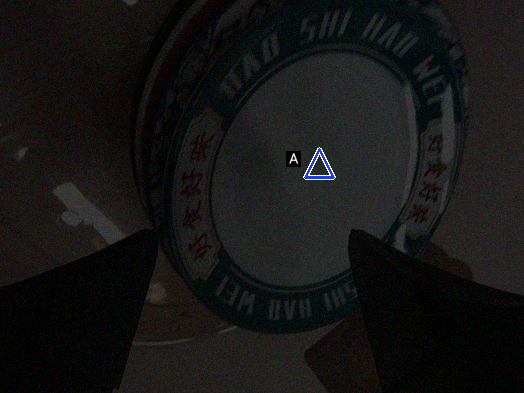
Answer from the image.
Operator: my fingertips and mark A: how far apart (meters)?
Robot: 0.074
